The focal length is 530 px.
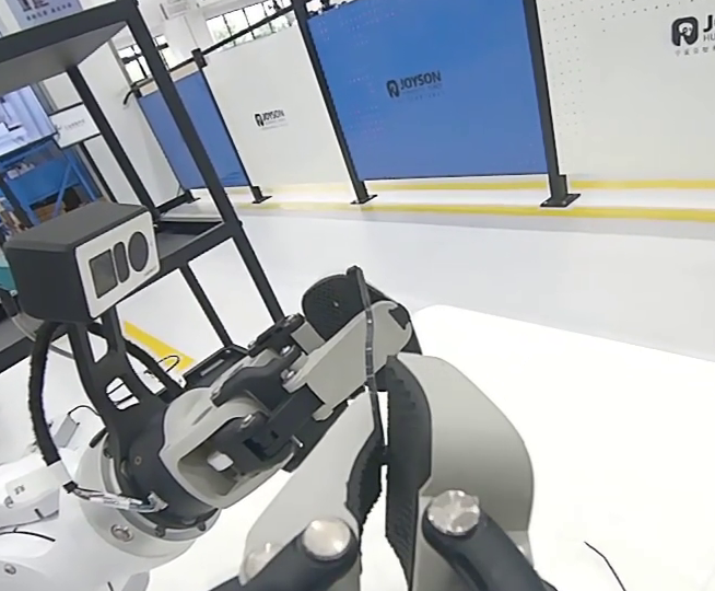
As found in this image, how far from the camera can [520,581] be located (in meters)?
0.07

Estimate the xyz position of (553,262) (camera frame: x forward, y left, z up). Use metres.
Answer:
(2.115, -0.777, 0.109)

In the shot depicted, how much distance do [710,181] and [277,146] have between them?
309.2 centimetres

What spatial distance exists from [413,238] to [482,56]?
3.123 ft

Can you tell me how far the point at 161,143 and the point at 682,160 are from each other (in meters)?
3.78

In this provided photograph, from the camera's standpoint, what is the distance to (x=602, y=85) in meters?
2.28

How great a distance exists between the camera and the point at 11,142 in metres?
3.32

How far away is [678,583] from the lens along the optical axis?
0.31m

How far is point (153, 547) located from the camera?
0.827 ft

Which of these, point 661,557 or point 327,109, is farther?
point 327,109

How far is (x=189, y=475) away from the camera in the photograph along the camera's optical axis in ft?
0.73

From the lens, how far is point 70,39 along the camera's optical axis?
0.81 m

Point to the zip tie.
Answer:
(372,383)

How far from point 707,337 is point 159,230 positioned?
4.712 ft

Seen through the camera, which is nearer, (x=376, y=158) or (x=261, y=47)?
(x=376, y=158)

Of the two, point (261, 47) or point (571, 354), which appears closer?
point (571, 354)

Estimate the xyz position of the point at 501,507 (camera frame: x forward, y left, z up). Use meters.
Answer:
(0.094, -0.026, -0.041)

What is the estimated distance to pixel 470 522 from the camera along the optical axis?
0.272ft
